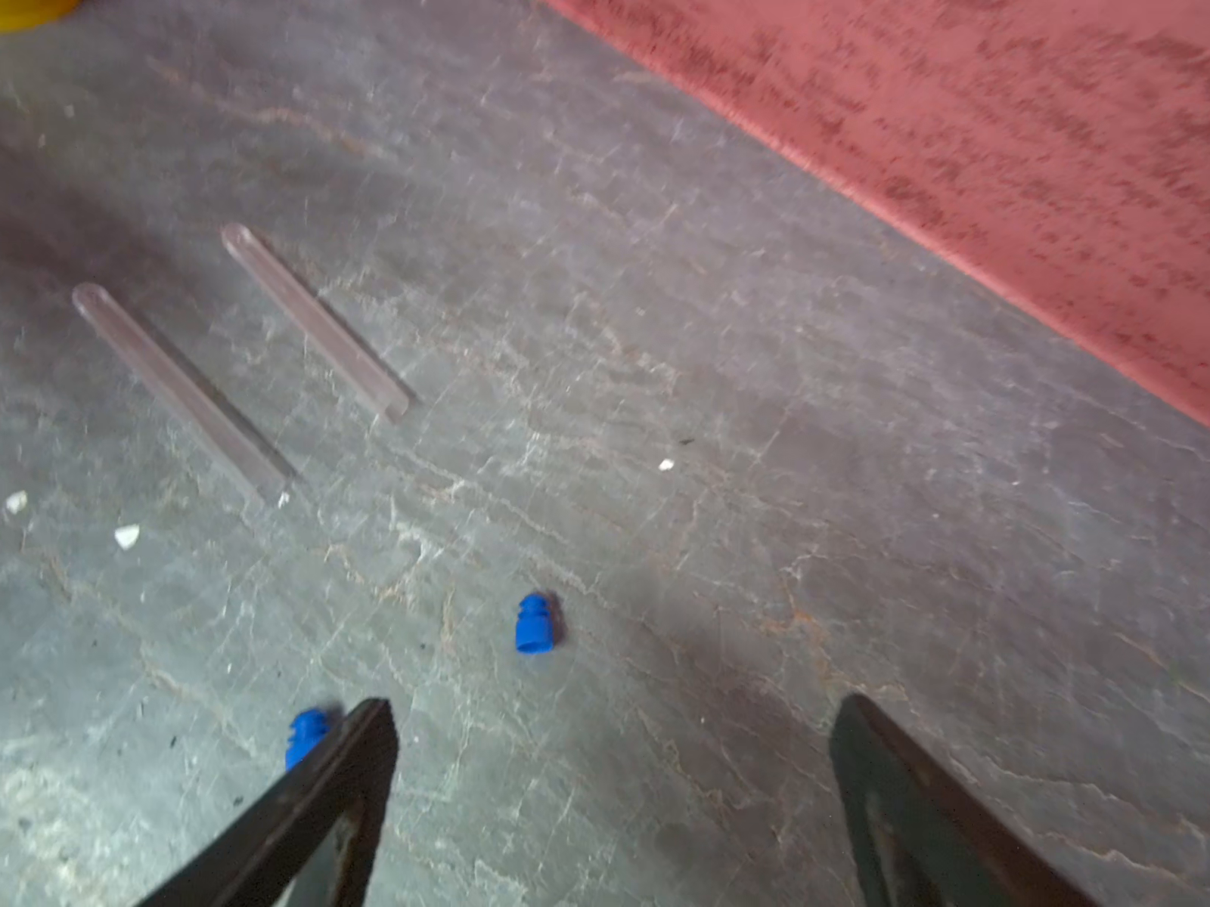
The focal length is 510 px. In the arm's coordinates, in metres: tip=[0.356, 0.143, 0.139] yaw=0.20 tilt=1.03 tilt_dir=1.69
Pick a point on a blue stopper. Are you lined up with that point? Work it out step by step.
Blue stopper: pixel (535, 625)
Spot straight below the gripper: (563, 766)
Offset right in the picture ≈ -0.015 m
Offset up in the picture ≈ 0.046 m
Picture right, in the arm's axes = (cos(yaw), sin(yaw)) = (cos(0.20), sin(0.20)) = (0.980, 0.199)
Picture up, in the arm's axes = (-sin(yaw), cos(yaw)) = (-0.199, 0.980)
Move = offset right * picture right + offset up * picture up = -0.015 * (0.980, 0.199) + 0.046 * (-0.199, 0.980) = (-0.024, 0.042) m
New position = tip + move = (0.356, 0.143) + (-0.024, 0.042) = (0.332, 0.185) m
Distance to move = sqrt((-0.024)^2 + 0.042^2) = 0.048 m
Lined up (within 0.02 m)? 0.048 >= 0.02, so no
